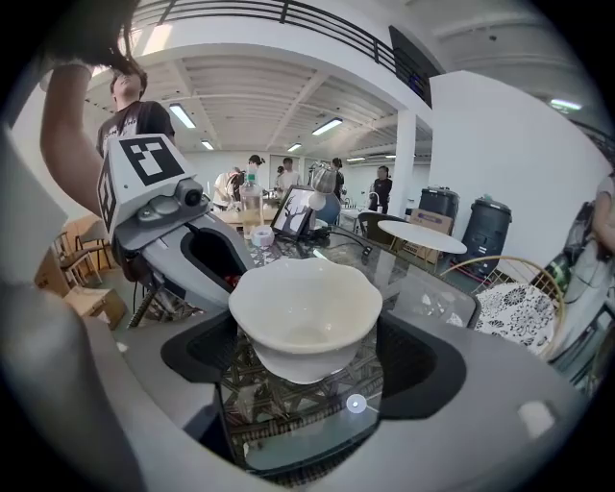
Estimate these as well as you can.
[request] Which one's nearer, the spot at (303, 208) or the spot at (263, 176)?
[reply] The spot at (303, 208) is in front.
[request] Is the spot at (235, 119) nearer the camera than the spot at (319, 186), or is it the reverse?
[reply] The nearer one is the spot at (319, 186).
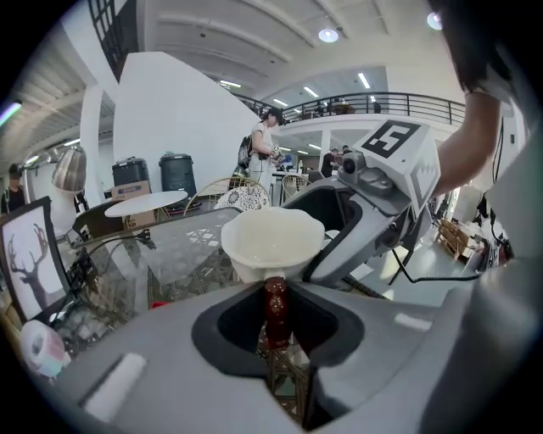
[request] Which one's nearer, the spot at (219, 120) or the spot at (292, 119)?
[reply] The spot at (219, 120) is in front.
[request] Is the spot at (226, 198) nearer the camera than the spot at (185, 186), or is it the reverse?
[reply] The nearer one is the spot at (226, 198).
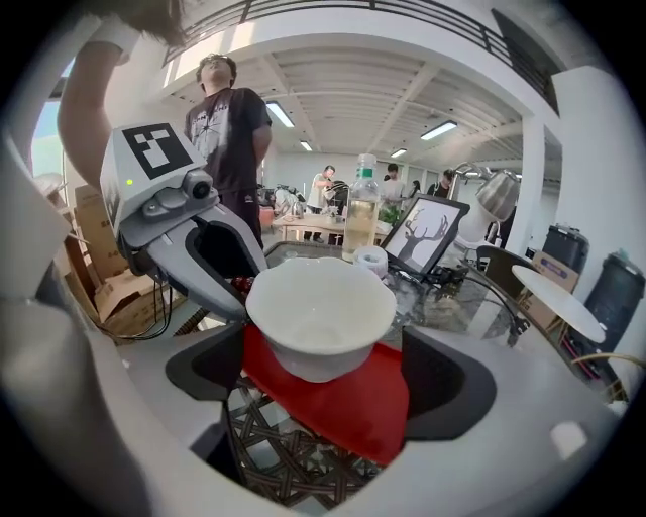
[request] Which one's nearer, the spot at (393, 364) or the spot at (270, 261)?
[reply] The spot at (393, 364) is in front.
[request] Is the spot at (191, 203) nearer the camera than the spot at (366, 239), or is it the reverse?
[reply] The nearer one is the spot at (191, 203).
